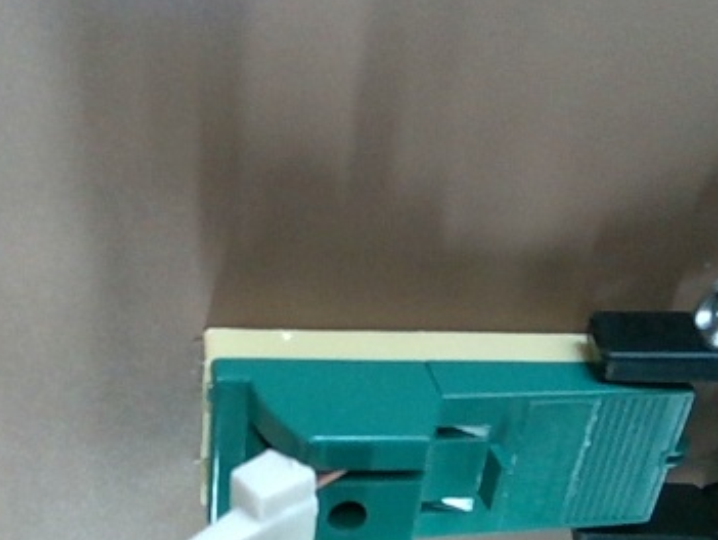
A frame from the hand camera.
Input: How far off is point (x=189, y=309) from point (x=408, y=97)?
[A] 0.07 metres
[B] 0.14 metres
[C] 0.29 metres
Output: [A]
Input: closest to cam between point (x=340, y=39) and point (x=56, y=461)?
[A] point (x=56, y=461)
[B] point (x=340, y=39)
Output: [B]
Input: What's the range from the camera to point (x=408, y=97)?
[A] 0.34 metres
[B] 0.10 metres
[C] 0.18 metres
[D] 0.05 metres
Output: [C]
